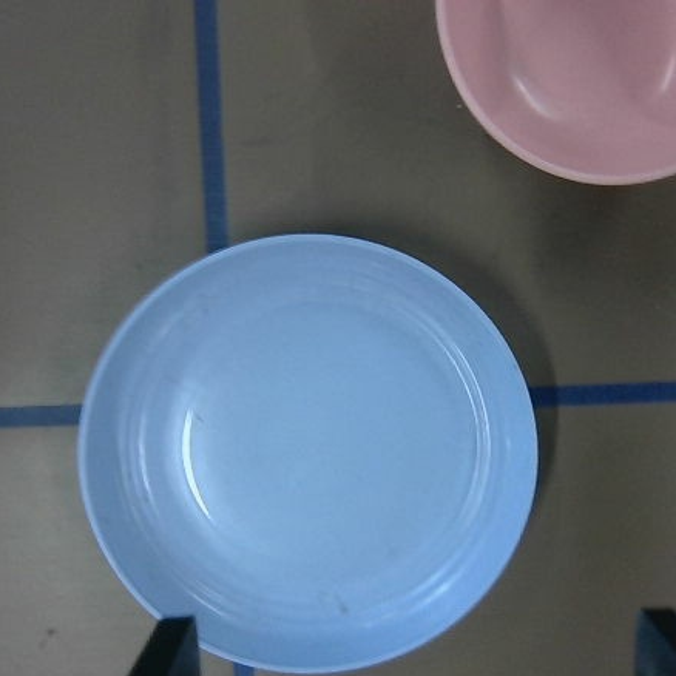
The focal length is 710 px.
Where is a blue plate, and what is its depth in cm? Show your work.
Pixel: (306, 432)
Opposite edges: (79, 453), (536, 453)
Apparent size = 536 − 79 = 457 px
Actual size ≈ 20.4 cm
Depth = focal length × actual size ÷ apparent size = 710 × 20.4 ÷ 457 = 31.7 cm
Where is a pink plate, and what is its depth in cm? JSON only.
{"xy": [605, 91], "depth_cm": 30.5}
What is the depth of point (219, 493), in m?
0.337
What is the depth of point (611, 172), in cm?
27.2
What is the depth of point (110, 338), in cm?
33.2
